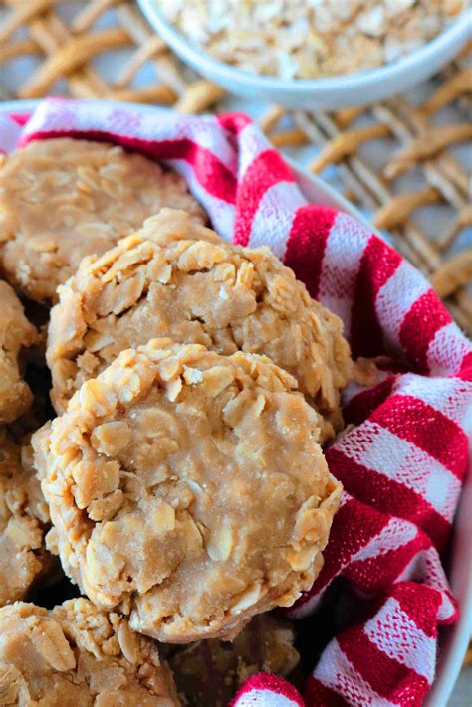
Operator: Could you estimate how far the surface at (x=354, y=263) is from the camera in inches? Format: JSON
Robot: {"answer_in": 14.5}
Operator: Could you estimate how far the peanut butter oatmeal cookie at (x=188, y=489) is from the camera in inches? Format: JSON
Robot: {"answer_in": 11.9}
Operator: Could you estimate how far the surface at (x=164, y=285) is from the camera in inches? Format: JSON
Robot: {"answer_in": 12.8}
Operator: Could you estimate how far the surface at (x=43, y=538) is from the camera in inches? Format: JSON
Robot: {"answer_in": 13.1}
Operator: Could you estimate how far the surface at (x=274, y=170) is from the camera in inches? Format: JSON
Robot: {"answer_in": 14.8}
